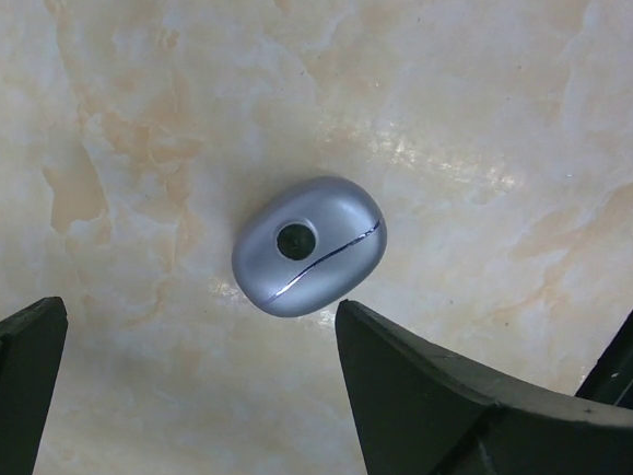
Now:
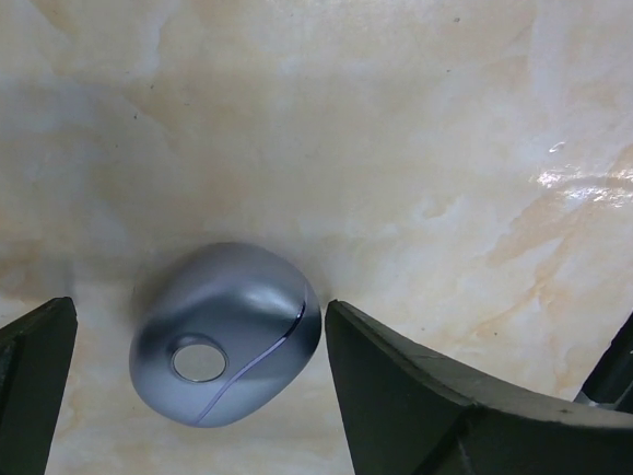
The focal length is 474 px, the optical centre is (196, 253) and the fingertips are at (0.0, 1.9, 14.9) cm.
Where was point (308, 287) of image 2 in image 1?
[383, 218]
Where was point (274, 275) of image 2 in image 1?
[363, 197]
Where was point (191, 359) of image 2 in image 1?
[291, 237]
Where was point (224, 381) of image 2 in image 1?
[307, 264]
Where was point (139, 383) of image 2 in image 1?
[241, 255]
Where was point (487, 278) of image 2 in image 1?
[507, 268]
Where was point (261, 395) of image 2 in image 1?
[329, 292]
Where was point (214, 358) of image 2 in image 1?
[307, 239]
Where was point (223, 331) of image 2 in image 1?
[318, 221]
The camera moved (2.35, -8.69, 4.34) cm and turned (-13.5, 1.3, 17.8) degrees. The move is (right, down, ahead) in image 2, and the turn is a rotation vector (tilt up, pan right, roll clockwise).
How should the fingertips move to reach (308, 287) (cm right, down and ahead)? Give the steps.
Match in image 1: (383, 218)
Lens distortion: small
Corrected for the turn = (383, 218) rotated by (13.5, -1.3, -17.8) degrees = (343, 46)
Shift in y = 46 - 287 = -241 px
Pixels from centre = 46 - 253 = -207 px
Depth = (focal length · move down - pixels from centre · move ahead) / shift = (474 · (-8.69) - (-207) · 4.34) / (-241) = (-4119.06 - (-898.38)) / (-241) = -3220.68 / (-241) = 13.4 cm
Right of the camera = (x - centre x) · depth / focal length = (308 - 196) · 13.4 / 474 = 3.2 cm
Down from the camera = (y - centre y) · depth / focal length = (287 - 253) · 13.4 / 474 = 1.0 cm
Offset = (right, down, depth) - fingertips = (3.2, 1.0, 13.4) - (0.0, 1.9, 14.9) = (3.2, -0.9, -1.5) cm
Between the fingers? maybe
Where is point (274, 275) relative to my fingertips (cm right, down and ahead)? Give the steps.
Match in image 1: (363, 197)
Lens distortion: small
Corrected for the turn = (363, 197) rotated by (13.5, -1.3, -17.8) degrees = (318, 30)
Shift in y = 30 - 275 = -245 px
Pixels from centre = 30 - 253 = -223 px
Depth = (focal length · move down - pixels from centre · move ahead) / shift = (474 · (-8.69) - (-223) · 4.34) / (-245) = (-4119.06 - (-967.82)) / (-245) = -3151.24 / (-245) = 12.9 cm
Right of the camera = (x - centre x) · depth / focal length = (274 - 196) · 12.9 / 474 = 2.1 cm
Down from the camera = (y - centre y) · depth / focal length = (275 - 253) · 12.9 / 474 = 0.6 cm
Offset = (right, down, depth) - fingertips = (2.1, 0.6, 12.9) - (0.0, 1.9, 14.9) = (2.1, -1.3, -2.0) cm
Between the fingers? no
